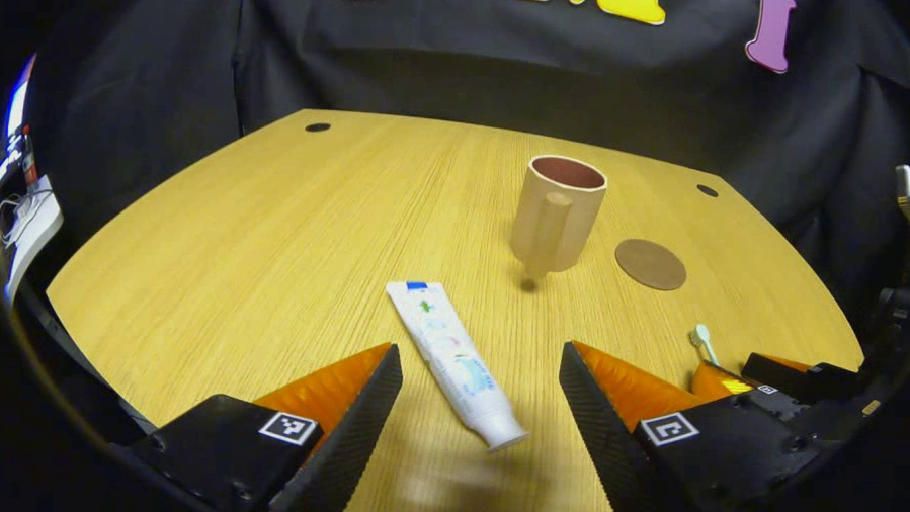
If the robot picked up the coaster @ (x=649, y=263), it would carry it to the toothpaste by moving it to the left in the frame.
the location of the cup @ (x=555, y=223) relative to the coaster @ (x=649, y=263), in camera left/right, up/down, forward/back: 5.2in to the left, 2.0in up and 3.8in back
